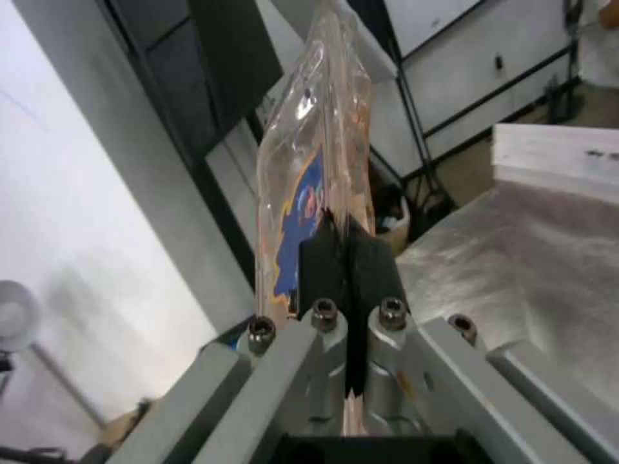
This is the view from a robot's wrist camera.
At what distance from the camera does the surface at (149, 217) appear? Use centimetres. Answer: Somewhere near 74.7 cm.
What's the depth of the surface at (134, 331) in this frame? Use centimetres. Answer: I'd say 88.6 cm.
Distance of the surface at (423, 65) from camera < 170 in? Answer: Yes
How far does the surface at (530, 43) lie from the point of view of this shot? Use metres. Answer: The depth is 2.711 m.
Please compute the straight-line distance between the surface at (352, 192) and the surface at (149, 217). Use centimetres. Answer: Looks like 73.2 cm.
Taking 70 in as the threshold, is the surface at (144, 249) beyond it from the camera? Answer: No
